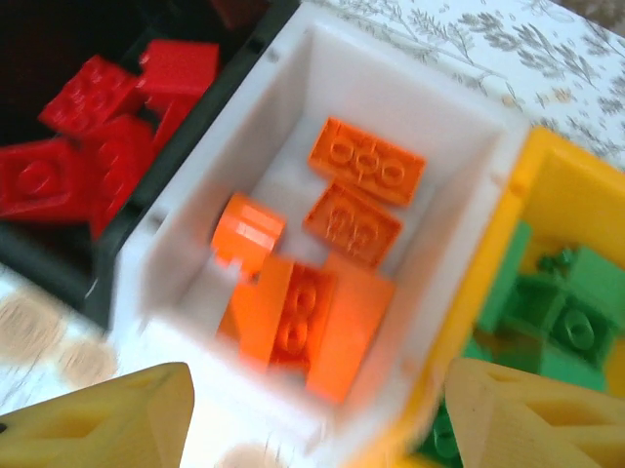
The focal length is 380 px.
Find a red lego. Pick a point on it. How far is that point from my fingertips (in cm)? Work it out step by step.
Where the fingertips would meet: pixel (320, 378), depth: about 9.3 cm
Red lego: pixel (101, 93), depth: about 21.4 cm
Forward = object depth - fingertip depth = 21.4 - 9.3 = 12.1 cm
Right of the fingertips: about -12.3 cm
Down from the fingertips: about -11.6 cm
Straight-line distance = sqrt(forward^2 + right^2 + down^2) = sqrt(12.1^2 + (-12.3)^2 + (-11.6)^2) = 20.8 cm
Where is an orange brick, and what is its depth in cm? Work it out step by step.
Location: (348, 153)
Edges: (317, 140), (417, 185)
Size in the image = sqrt((417 - 317)^2 + (185 - 140)^2) = 110 px
Real size: about 6.3 cm
Depth = focal length * real size / size in the image = 380 * 6.3 / 110 = 21.8 cm
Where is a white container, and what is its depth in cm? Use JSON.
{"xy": [322, 70], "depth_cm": 19.7}
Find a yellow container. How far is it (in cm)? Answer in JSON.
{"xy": [562, 190], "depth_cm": 18.2}
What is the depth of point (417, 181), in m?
0.22
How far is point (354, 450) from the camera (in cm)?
15.4
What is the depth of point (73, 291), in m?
0.17
